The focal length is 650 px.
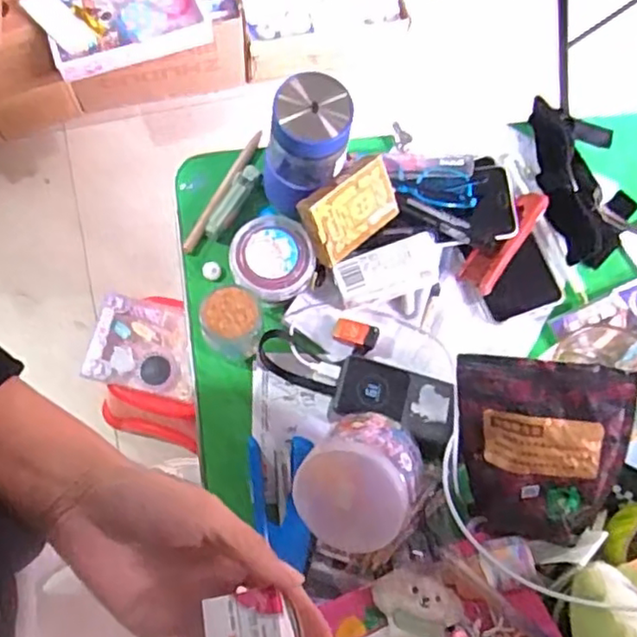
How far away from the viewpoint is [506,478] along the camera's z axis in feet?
1.63

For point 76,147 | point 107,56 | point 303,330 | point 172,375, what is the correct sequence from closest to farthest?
point 303,330
point 172,375
point 107,56
point 76,147

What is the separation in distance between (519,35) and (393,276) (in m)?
1.06

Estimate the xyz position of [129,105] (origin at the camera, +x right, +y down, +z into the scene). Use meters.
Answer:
(-0.425, -0.477, 1.446)

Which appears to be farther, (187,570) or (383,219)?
(383,219)

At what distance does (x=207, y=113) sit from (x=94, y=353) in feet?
2.28

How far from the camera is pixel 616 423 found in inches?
18.45

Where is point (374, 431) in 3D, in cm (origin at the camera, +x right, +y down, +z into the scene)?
(4.3, 8.7, 50.0)

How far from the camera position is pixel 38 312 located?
1.30 meters

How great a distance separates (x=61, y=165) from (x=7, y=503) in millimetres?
1205

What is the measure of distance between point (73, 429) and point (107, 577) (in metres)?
0.08

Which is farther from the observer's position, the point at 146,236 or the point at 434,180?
the point at 146,236

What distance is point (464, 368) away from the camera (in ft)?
1.62

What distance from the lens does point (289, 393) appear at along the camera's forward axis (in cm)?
57.5

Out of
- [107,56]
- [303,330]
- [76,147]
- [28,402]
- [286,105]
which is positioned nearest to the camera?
[28,402]

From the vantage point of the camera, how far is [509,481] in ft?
1.63

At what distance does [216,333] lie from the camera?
52.0 cm

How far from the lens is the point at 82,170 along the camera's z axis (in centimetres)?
137.1

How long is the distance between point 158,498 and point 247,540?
0.157 ft

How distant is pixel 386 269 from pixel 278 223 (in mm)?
102

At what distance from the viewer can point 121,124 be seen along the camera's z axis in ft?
4.66

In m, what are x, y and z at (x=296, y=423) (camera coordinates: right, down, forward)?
(-0.020, 0.092, 0.567)

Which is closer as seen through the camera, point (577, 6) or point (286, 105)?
point (286, 105)
